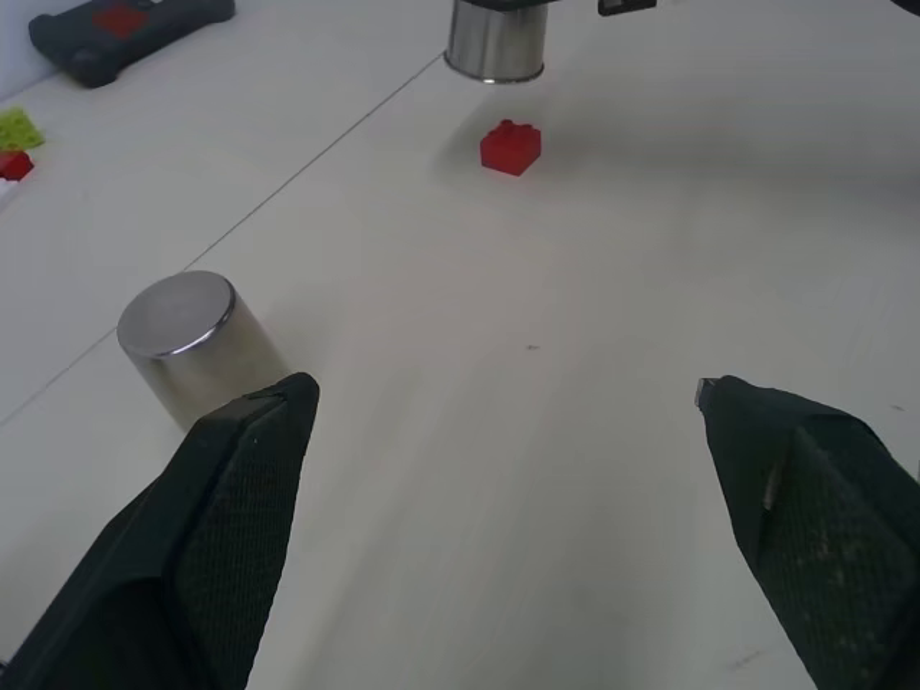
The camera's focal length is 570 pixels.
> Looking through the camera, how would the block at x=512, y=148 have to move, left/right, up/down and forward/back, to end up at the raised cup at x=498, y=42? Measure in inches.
Left by 0.5 inches / up by 1.5 inches / back by 2.2 inches
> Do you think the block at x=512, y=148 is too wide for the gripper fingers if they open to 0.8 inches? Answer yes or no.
Yes
